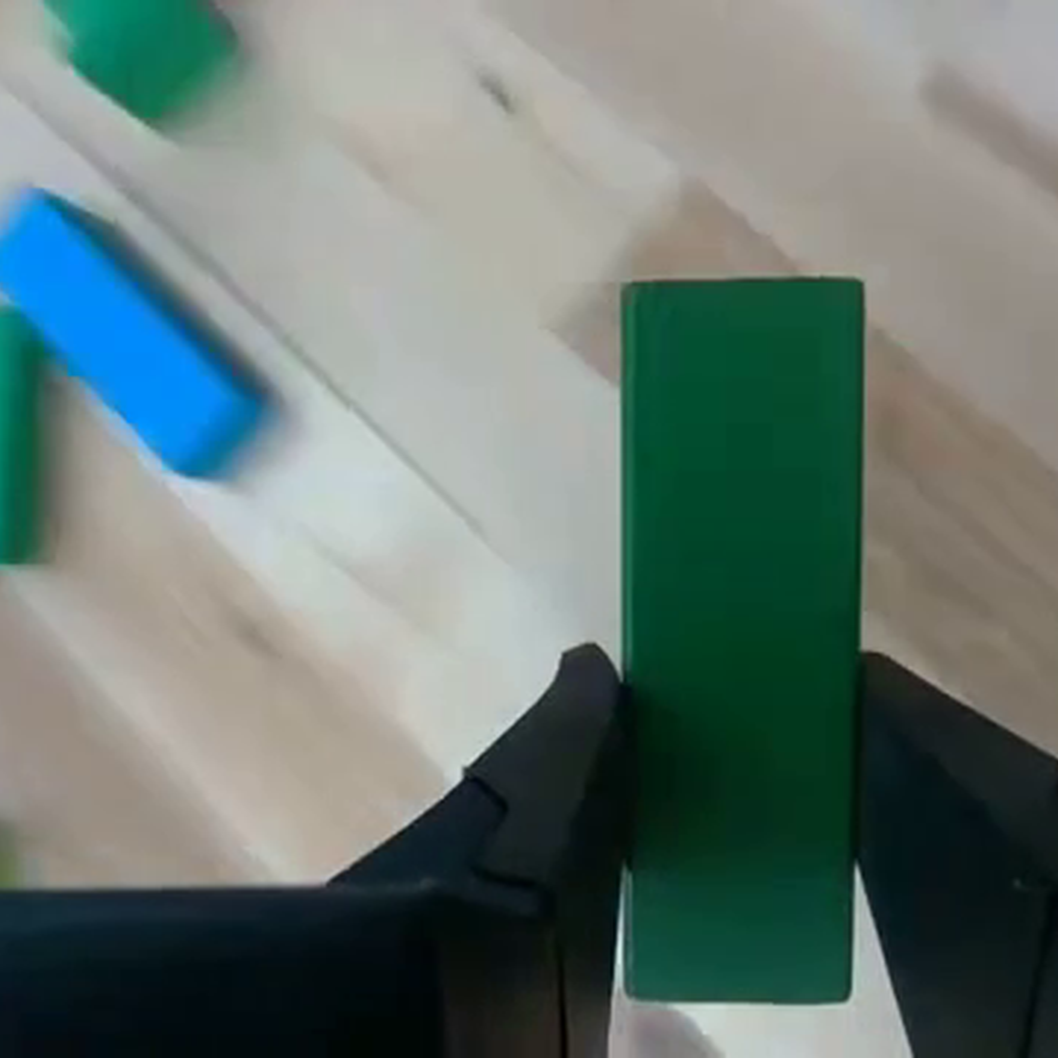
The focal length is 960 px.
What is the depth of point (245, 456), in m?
0.221
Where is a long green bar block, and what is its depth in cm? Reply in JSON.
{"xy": [742, 615], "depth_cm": 9.7}
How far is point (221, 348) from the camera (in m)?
0.224
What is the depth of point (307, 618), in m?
0.215
